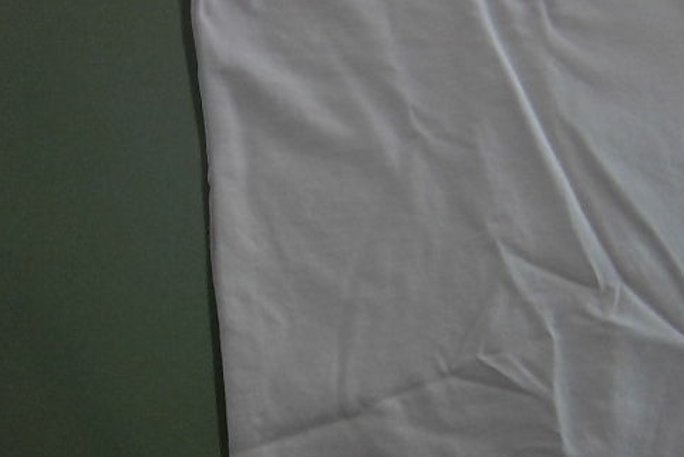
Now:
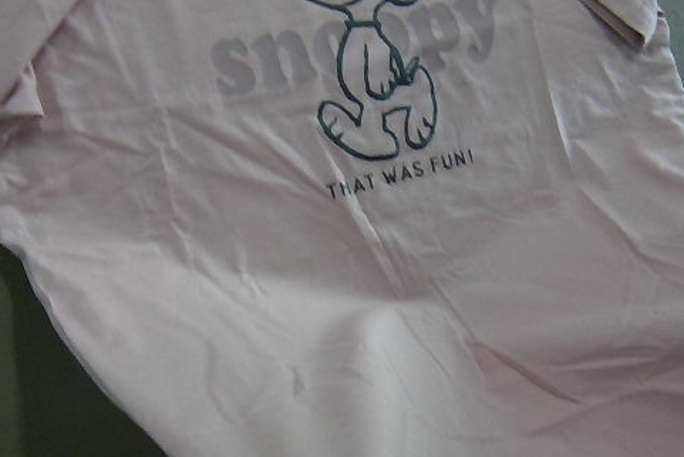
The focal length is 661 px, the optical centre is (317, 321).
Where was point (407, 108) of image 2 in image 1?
out of view
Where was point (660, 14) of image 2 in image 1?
out of view
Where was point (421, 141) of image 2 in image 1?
out of view
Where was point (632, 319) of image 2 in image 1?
out of view
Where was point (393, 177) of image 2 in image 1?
out of view
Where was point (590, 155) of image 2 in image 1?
out of view
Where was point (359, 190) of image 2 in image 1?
out of view
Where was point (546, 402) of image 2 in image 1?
out of view
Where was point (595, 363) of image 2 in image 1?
out of view
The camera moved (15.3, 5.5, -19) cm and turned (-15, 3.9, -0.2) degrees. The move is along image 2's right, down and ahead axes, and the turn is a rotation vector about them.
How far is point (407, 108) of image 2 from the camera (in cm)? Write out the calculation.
In image 1: out of view, so can't triangulate
Depth by eye ≈ 44.2 cm
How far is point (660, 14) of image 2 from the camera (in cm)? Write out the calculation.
In image 1: out of view, so can't triangulate
Depth by eye ≈ 49.7 cm
